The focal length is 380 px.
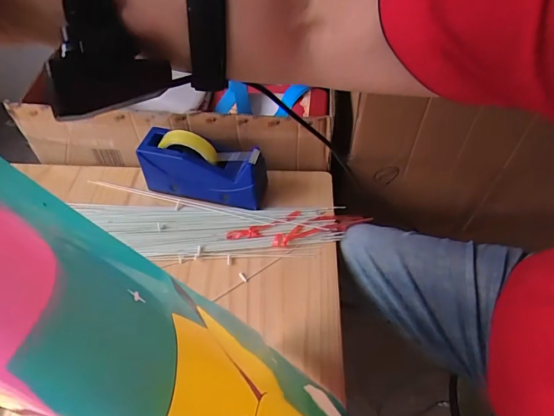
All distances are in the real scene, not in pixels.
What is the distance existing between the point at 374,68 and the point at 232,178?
1.247 ft

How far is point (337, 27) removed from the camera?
241 mm

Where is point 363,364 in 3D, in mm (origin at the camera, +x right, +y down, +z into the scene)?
(224, 403, 986)

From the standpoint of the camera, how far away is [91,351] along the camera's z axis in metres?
0.194

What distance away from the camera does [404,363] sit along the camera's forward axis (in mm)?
981

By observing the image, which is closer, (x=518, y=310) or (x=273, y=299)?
(x=518, y=310)

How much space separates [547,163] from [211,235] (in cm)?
63.5

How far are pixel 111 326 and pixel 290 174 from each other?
0.528 metres

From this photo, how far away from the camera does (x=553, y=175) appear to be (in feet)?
2.411

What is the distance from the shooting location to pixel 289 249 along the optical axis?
0.601 meters

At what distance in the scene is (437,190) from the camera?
787mm

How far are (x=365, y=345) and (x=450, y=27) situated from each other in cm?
93.3

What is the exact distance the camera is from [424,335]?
549 millimetres

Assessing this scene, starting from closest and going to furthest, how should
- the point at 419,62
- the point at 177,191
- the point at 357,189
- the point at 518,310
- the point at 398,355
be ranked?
the point at 419,62 → the point at 518,310 → the point at 177,191 → the point at 357,189 → the point at 398,355

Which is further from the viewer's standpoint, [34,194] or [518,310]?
[518,310]

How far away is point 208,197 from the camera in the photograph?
654 millimetres

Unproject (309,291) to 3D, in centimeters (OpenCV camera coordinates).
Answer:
(4.8, 12.3, 56.3)

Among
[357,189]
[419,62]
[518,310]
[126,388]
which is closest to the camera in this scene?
[126,388]

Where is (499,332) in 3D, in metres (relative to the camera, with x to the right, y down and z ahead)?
(0.251, 0.141, 0.432)

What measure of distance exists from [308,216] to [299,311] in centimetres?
16.2

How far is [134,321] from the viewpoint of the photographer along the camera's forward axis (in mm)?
222

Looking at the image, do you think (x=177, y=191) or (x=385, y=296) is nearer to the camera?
(x=385, y=296)

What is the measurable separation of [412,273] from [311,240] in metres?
0.157
